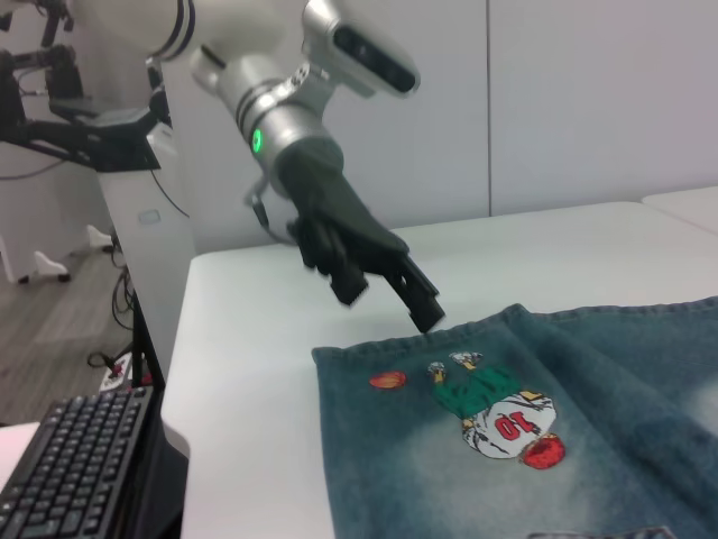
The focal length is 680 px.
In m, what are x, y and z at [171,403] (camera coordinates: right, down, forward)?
(-0.147, 0.099, 0.514)

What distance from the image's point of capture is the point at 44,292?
294.2 centimetres

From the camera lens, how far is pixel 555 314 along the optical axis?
589 mm

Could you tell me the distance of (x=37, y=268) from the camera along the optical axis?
311.7 cm

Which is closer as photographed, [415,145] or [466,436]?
[466,436]

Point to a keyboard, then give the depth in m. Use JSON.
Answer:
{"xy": [79, 473], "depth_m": 0.740}

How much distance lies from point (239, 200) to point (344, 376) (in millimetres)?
414

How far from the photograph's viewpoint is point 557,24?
0.847 meters

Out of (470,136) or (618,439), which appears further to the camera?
(470,136)

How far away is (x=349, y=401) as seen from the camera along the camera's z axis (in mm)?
486

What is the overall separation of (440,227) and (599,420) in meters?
0.489

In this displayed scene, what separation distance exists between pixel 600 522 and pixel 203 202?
2.118 ft

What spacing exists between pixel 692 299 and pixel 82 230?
10.737 ft

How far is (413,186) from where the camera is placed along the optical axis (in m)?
0.895

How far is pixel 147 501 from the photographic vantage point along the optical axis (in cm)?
70.5

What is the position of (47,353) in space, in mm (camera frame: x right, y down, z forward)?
(-1083, 277, 2335)

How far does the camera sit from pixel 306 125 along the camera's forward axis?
523mm
